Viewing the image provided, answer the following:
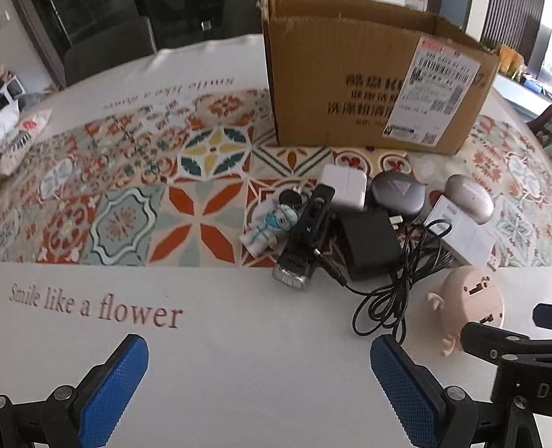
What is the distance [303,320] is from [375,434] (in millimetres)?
109

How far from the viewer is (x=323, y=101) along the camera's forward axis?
246 mm

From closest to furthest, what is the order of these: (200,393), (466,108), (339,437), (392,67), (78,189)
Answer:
(339,437)
(200,393)
(392,67)
(466,108)
(78,189)

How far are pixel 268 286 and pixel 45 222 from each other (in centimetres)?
32.5

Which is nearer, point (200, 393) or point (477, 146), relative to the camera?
point (200, 393)

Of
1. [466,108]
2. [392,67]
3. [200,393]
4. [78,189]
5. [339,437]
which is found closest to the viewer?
[339,437]

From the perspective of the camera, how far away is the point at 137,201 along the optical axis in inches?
10.77

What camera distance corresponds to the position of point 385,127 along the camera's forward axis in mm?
267

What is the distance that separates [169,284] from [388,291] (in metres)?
0.180

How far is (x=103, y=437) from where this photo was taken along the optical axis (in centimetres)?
5.2

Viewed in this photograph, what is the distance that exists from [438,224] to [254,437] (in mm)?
237

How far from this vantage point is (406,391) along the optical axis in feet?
0.233

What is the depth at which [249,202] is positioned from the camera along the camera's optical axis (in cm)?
26.0

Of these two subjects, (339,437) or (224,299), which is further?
(224,299)

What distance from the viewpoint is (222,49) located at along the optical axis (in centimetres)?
50.5

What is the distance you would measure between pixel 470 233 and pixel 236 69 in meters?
0.442

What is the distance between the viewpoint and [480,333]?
10.8 centimetres

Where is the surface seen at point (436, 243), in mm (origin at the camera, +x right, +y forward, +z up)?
(150, 221, -14)

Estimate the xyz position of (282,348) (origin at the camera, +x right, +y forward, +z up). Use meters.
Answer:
(0.006, 0.186, -0.092)

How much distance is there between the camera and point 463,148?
301mm

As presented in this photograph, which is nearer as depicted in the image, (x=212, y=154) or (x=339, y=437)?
(x=339, y=437)

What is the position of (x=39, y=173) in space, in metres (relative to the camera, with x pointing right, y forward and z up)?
(-0.418, 0.342, 0.109)

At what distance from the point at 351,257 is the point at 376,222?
0.037m
